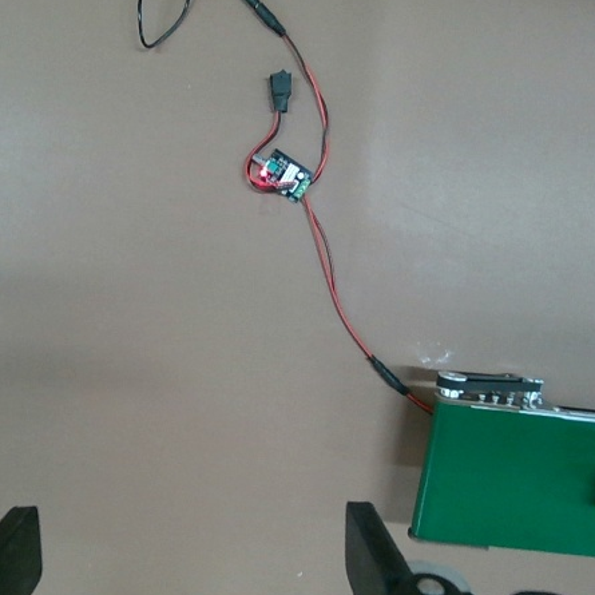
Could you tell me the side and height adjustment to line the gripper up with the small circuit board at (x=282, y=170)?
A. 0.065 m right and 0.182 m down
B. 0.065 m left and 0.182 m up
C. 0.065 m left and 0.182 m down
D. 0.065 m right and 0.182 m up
D
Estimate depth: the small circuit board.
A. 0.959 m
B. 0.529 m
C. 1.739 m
B
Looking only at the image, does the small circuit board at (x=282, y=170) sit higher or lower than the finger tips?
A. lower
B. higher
B
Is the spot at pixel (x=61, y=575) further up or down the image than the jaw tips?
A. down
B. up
A
